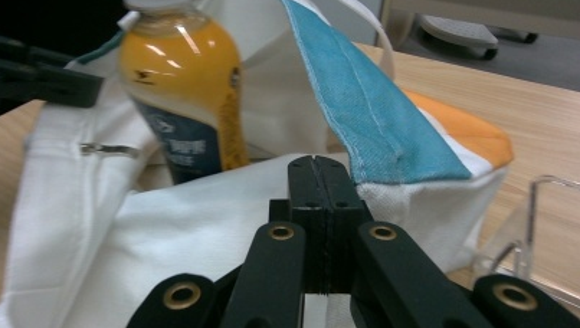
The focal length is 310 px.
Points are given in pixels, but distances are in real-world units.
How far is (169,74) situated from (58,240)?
0.103 meters

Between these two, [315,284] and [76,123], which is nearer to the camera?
[315,284]

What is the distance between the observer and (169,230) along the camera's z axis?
0.174m

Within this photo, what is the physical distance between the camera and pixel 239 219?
0.166 meters

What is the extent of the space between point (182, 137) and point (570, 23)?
1.401 metres

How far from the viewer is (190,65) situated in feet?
0.459

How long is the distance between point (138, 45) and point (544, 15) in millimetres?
1392

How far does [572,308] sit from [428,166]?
0.544 ft

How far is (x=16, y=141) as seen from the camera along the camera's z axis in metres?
0.305

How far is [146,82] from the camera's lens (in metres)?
0.137

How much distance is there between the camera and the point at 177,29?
0.450ft

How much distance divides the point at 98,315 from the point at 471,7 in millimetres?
1415

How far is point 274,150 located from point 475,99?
0.762 ft

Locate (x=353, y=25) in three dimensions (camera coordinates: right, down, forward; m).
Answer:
(0.281, -0.616, 1.379)

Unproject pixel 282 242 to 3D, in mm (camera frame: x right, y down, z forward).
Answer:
(-2, 17, 68)

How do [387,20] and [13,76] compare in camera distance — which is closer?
[13,76]

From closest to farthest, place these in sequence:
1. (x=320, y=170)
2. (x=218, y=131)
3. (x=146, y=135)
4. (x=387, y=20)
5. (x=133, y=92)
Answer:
(x=320, y=170) < (x=133, y=92) < (x=218, y=131) < (x=146, y=135) < (x=387, y=20)

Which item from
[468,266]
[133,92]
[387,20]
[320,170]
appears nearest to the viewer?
[320,170]

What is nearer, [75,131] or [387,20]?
[75,131]

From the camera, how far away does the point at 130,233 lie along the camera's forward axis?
0.596 feet

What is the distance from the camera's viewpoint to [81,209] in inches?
6.64

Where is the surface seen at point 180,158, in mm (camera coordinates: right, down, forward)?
(-63, -3, 179)

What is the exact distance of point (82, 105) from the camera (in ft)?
0.709
